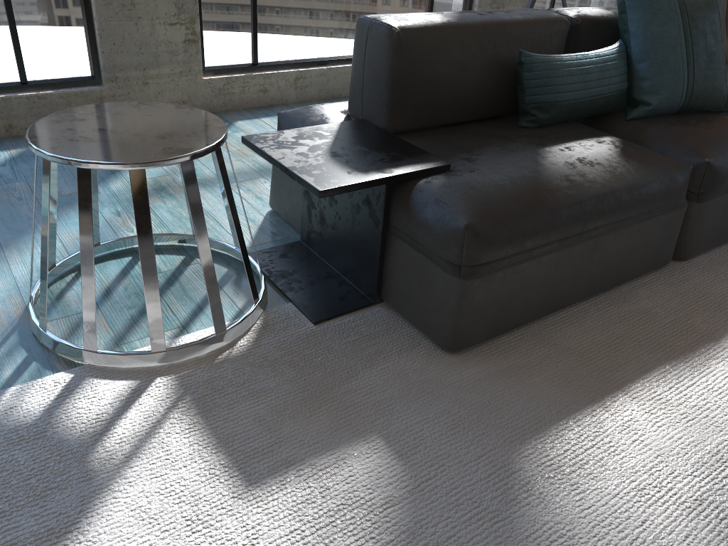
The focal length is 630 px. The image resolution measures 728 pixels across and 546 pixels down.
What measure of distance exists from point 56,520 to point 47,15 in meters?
2.29

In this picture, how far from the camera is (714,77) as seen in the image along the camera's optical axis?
2243mm

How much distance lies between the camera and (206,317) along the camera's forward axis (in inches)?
66.0

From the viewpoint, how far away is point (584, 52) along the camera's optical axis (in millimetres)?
2277

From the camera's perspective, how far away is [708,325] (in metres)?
1.79

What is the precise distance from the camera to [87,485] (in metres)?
1.18

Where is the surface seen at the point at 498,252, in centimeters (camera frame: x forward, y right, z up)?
(151, 32, 5)

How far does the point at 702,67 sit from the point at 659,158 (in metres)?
0.55

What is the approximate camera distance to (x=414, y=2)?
3661 mm

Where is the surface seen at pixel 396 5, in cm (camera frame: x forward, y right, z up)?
(360, 18, 153)

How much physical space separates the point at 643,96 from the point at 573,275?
0.85 meters

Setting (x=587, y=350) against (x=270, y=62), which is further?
(x=270, y=62)

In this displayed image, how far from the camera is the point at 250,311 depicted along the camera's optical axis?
5.40 ft

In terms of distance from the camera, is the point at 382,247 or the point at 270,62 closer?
the point at 382,247

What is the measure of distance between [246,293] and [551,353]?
848 mm

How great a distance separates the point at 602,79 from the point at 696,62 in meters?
0.38

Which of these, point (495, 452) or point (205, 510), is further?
point (495, 452)

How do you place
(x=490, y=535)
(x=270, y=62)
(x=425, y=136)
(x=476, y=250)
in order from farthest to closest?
1. (x=270, y=62)
2. (x=425, y=136)
3. (x=476, y=250)
4. (x=490, y=535)

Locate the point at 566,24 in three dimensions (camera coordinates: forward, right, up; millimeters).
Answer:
(2169, 698, 855)

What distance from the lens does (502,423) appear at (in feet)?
4.60

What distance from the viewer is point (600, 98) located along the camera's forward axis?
6.97 ft

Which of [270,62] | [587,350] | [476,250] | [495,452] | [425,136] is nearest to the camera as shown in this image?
[495,452]

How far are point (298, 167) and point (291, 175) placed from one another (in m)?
0.04
